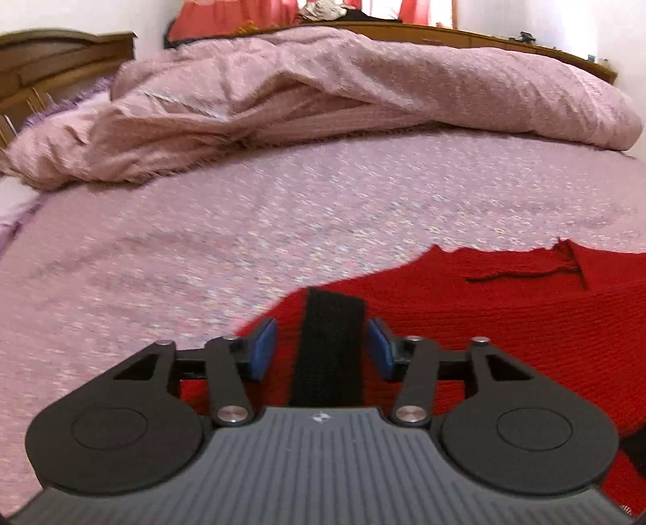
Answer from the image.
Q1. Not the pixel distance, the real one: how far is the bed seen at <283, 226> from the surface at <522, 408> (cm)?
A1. Just about 26.3 centimeters.

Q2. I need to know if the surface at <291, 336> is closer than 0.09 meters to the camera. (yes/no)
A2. no

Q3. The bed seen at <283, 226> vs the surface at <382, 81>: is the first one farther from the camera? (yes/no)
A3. no

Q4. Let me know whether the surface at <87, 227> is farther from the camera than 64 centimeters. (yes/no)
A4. no

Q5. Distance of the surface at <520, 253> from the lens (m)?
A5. It's 0.229 meters away.

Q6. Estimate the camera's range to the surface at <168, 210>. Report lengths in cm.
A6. Roughly 34.2 centimeters.

